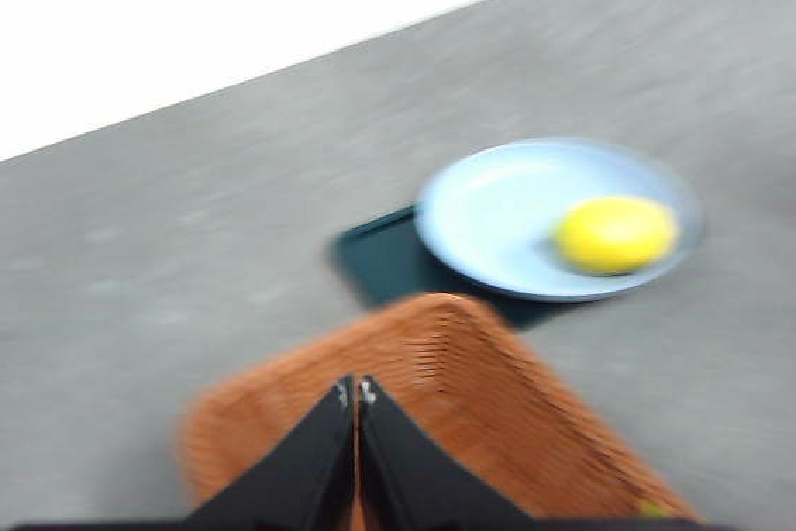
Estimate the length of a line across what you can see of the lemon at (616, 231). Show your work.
Physical span: about 5.9 cm
Opposite edges: (616, 196), (616, 273)
Span in the image = 273 - 196 = 77 px
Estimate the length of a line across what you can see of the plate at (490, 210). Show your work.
Physical span: about 24.3 cm
Opposite edges: (416, 219), (702, 219)
Span in the image = 702 - 416 = 286 px
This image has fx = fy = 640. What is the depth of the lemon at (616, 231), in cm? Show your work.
Distance = focal length * physical span / span in the image = 640 * 5.9 / 77 = 49.0 cm
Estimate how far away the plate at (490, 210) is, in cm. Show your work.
Distance = focal length * physical span / span in the image = 640 * 24.3 / 286 = 54.4 cm
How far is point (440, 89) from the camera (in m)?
0.755
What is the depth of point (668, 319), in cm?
47.0
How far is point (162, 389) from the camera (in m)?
0.461
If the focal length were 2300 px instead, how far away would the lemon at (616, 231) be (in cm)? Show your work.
Distance = focal length * physical span / span in the image = 2300 * 5.9 / 77 = 176.2 cm
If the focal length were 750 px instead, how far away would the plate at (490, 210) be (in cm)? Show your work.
Distance = focal length * physical span / span in the image = 750 * 24.3 / 286 = 63.7 cm
